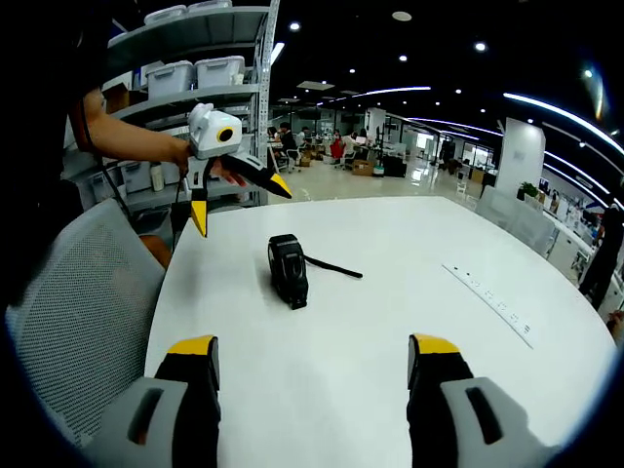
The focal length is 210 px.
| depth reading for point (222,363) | 203 millimetres |
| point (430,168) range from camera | 4916 millimetres |
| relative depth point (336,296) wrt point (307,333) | 67 millimetres |
